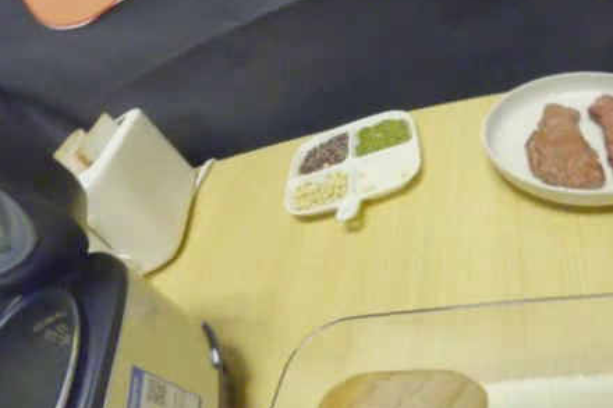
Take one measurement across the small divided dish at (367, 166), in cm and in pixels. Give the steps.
Physical span ≈ 16.9 cm
Opposite edges: (284, 194), (418, 146)
Span in pixels = √((418 - 284)² + (194 - 146)²) = 142 px
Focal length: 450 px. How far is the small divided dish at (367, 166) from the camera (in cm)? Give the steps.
Depth = focal length × physical span / span in pixels = 450 × 16.9 / 142 = 53.6 cm
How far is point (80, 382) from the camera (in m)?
0.202
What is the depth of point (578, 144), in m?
0.381
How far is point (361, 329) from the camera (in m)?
0.365
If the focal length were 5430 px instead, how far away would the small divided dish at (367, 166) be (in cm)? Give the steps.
Depth = focal length × physical span / span in pixels = 5430 × 16.9 / 142 = 646.2 cm
